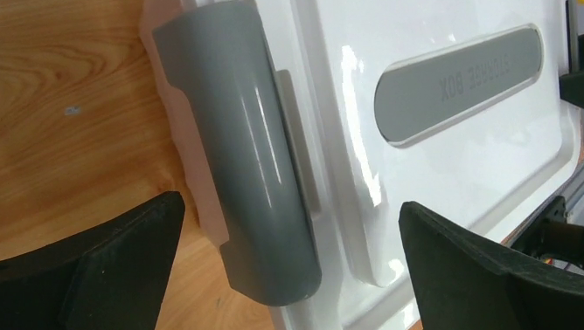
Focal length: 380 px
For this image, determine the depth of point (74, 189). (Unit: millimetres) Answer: 227 millimetres
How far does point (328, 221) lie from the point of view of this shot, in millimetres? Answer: 146 millimetres
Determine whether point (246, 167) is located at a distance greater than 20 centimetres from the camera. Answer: Nope
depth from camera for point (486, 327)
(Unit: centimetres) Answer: 8.2 centimetres
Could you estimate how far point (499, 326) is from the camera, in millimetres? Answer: 77 millimetres
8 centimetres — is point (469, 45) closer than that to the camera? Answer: Nope
